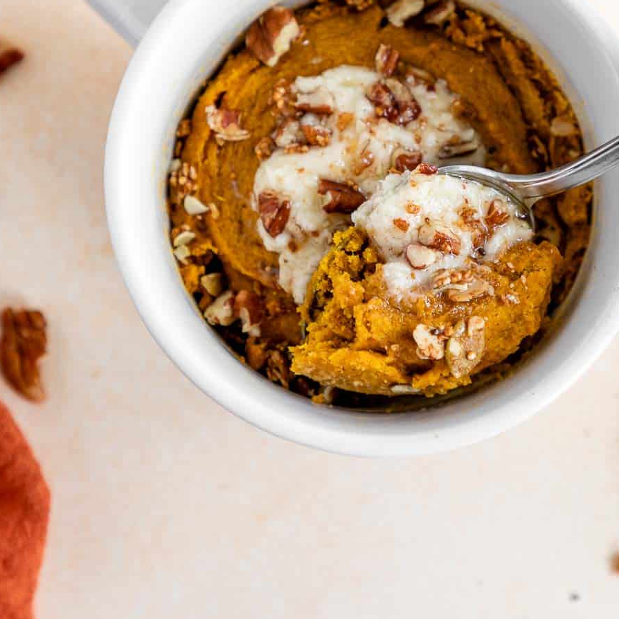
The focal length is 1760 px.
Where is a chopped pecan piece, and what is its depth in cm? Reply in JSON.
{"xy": [22, 350], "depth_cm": 41.2}
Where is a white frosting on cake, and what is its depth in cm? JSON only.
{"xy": [349, 152], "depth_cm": 37.2}
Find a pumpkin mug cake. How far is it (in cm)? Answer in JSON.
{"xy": [374, 199], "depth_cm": 35.6}
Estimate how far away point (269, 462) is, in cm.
41.7
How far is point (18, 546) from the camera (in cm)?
41.2
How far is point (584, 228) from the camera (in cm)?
36.8
